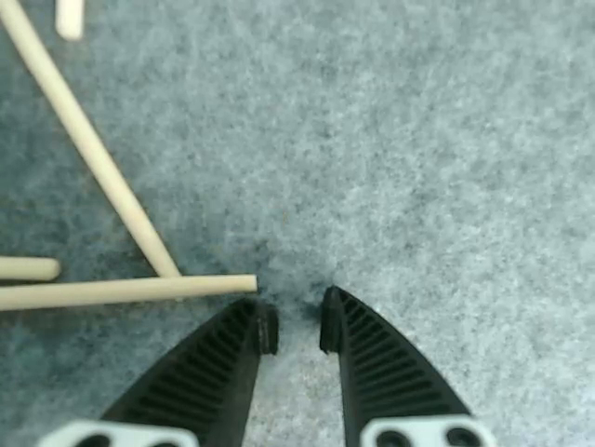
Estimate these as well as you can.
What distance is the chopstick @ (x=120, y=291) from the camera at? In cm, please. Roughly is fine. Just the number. 10
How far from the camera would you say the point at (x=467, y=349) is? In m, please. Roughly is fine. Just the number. 0.12
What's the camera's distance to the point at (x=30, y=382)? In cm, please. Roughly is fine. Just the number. 11
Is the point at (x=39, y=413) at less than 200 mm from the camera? Yep
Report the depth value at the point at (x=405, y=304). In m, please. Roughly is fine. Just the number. 0.12
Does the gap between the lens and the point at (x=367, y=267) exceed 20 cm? Nope
